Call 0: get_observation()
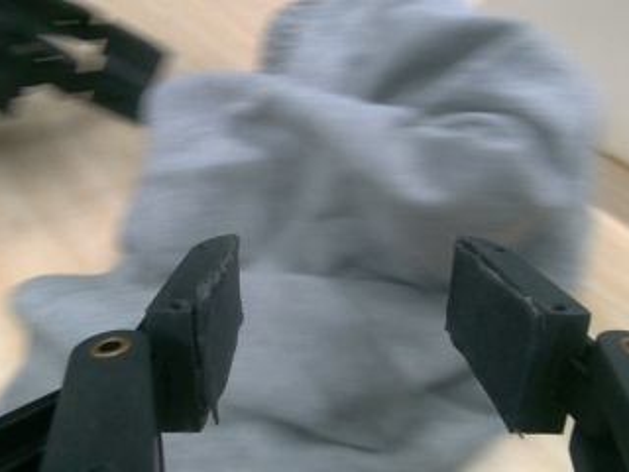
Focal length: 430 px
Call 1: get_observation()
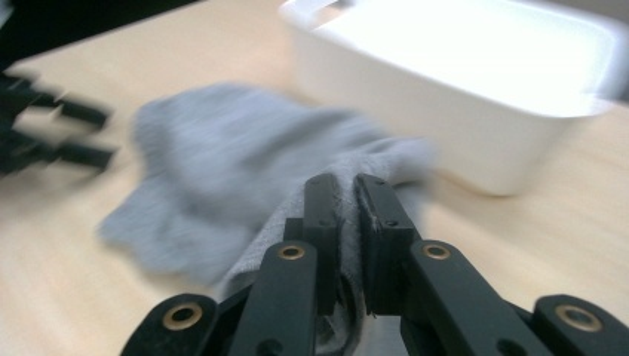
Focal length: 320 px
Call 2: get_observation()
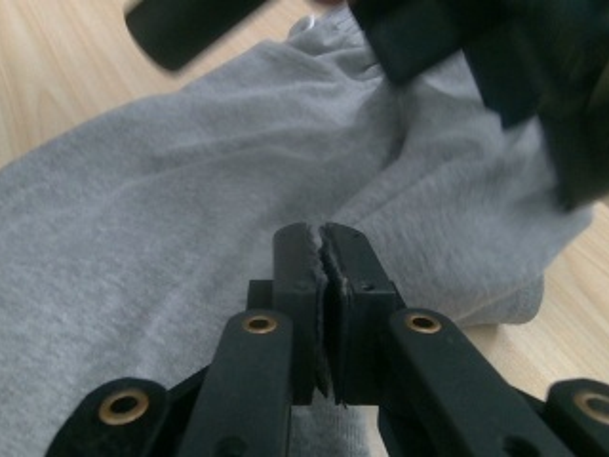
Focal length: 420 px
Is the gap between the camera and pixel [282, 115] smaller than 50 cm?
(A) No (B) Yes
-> B
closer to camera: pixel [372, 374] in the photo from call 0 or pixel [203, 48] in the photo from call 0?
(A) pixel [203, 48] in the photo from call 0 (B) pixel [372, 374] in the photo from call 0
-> B
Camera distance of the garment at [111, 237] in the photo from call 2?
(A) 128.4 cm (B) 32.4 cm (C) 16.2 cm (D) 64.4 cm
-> C
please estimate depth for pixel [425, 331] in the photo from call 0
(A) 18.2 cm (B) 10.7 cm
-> A
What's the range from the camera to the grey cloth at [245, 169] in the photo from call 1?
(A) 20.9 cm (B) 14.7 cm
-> A
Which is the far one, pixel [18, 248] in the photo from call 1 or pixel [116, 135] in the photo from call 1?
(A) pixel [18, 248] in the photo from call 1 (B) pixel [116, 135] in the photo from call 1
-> B
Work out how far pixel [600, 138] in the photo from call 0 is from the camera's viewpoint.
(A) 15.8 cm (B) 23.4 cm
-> B
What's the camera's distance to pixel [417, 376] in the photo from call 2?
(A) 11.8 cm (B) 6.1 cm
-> B
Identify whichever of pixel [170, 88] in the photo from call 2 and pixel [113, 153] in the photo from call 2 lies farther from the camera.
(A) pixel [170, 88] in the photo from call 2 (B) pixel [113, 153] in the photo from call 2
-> A
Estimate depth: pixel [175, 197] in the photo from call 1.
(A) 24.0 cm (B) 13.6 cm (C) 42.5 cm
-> A
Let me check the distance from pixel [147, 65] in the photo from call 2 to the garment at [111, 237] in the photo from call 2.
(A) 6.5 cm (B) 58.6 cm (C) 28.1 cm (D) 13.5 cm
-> D
